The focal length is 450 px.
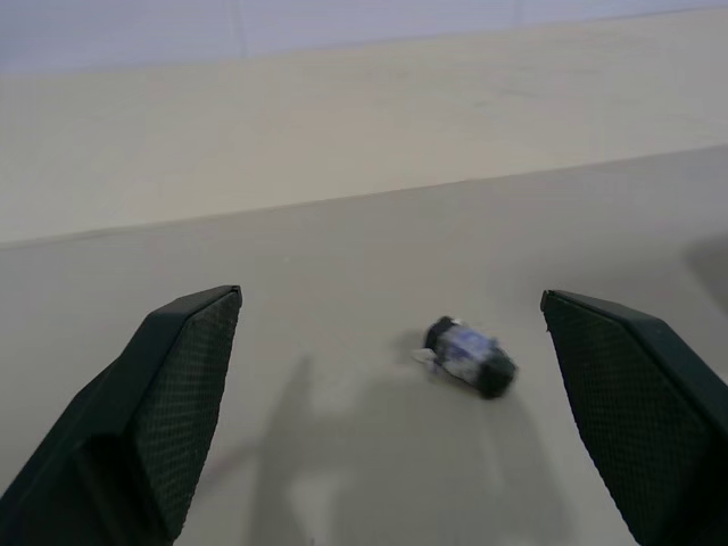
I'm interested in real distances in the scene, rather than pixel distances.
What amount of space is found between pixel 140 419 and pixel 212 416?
2.5cm

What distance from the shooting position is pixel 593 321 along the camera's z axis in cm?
8.3

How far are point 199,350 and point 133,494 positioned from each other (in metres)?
0.024

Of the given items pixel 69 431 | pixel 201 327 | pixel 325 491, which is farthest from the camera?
pixel 325 491

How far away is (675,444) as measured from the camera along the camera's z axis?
63 mm

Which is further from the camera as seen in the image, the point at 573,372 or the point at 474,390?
the point at 474,390

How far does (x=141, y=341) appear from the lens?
0.069m

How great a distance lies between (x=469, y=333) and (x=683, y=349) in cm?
11.6

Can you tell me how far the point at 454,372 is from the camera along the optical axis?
0.186 meters

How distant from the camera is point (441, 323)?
0.191 meters

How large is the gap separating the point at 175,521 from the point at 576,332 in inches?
3.13

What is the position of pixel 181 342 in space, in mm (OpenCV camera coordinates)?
(-29, 11, 71)

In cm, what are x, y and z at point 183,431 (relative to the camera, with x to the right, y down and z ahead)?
(-2.9, 2.6, 7.2)

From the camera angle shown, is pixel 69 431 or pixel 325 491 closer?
pixel 69 431

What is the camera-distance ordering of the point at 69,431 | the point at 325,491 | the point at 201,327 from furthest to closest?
1. the point at 325,491
2. the point at 201,327
3. the point at 69,431

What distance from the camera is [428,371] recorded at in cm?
19.8

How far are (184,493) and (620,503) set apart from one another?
0.236 feet

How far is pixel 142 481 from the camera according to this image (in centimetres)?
6.1

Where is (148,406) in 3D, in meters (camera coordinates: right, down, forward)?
(-0.030, 0.019, 0.062)

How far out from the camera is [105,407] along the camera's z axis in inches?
2.34

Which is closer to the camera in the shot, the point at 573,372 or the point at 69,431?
the point at 69,431

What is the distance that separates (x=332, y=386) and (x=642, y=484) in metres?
0.139

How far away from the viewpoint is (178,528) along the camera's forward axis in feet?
0.226
